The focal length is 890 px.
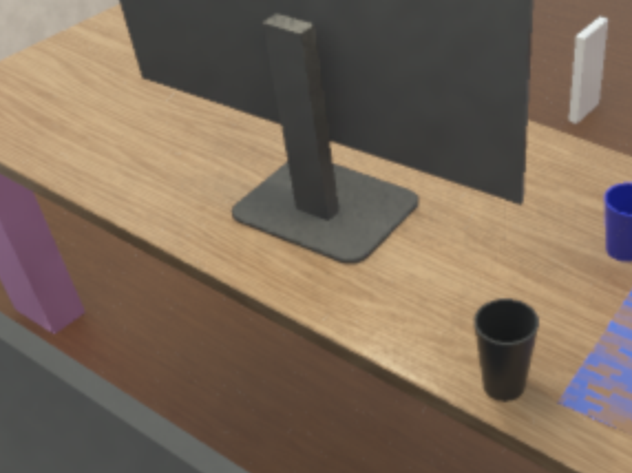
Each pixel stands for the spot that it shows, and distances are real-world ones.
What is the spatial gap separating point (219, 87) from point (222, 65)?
0.125ft

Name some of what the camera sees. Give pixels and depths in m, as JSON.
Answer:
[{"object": "cup", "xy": [504, 359], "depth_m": 0.889}]

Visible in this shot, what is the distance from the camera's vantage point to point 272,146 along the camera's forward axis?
1.381 metres

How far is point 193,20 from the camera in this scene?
118.7cm

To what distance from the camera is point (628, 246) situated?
1.071 meters

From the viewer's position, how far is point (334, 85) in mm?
1093

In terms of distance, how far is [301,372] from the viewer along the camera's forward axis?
7.189ft

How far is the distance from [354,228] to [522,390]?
13.87 inches

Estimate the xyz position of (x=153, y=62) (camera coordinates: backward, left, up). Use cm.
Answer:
(-129.0, 21.6, 23.4)

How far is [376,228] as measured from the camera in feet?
3.892

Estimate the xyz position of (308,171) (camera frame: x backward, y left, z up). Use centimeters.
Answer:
(-117.5, 0.8, 8.3)

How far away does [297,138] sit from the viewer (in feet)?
3.775

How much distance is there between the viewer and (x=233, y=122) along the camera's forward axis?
144.5 centimetres
